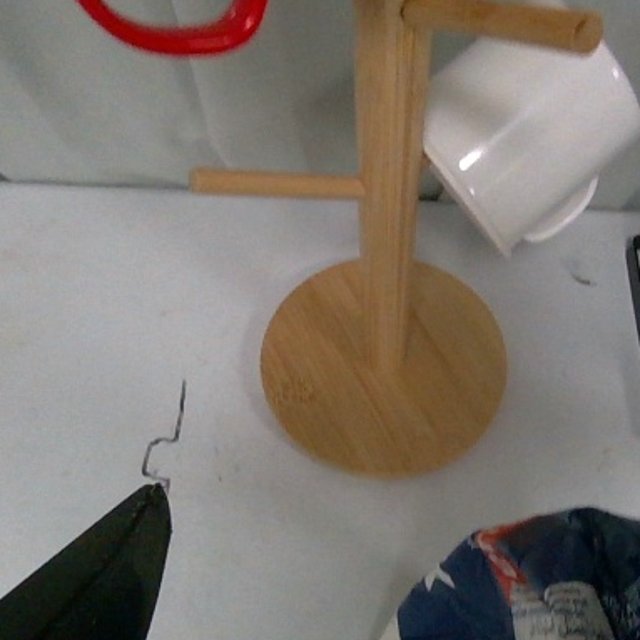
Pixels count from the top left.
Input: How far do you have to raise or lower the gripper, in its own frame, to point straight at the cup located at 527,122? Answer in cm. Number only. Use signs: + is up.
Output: 2.5
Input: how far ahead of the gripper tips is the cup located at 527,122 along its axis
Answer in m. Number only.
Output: 0.151
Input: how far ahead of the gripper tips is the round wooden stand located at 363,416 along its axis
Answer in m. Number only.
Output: 0.191
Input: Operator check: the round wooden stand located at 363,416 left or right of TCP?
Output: left
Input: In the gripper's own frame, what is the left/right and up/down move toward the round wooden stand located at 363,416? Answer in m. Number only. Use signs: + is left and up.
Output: (0.012, -0.123)
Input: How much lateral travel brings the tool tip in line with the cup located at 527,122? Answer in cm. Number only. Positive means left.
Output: -4.4
